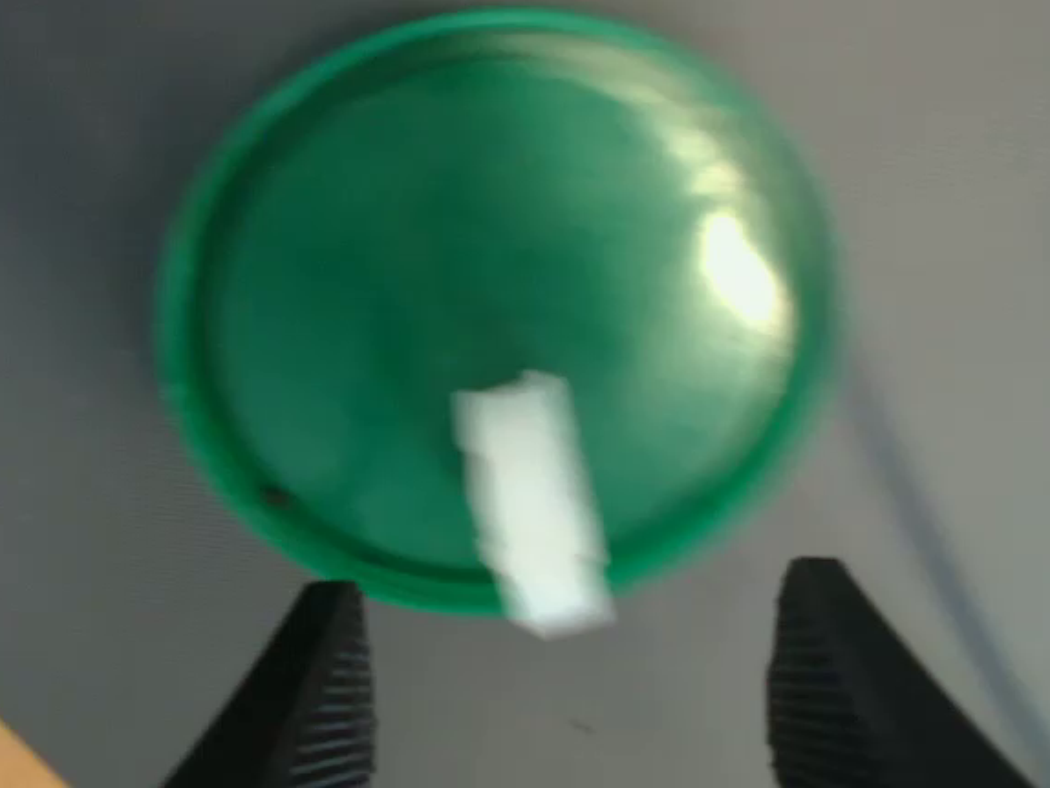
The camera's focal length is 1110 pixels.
Question: In pixel coordinates with the origin at the top-left and y increasing downward, which has the smaller y value: the white terminal or the lid?
Answer: The lid

Question: Sweeping upward from the bottom border of the picture, would the lid be reached after the white terminal?
Answer: Yes

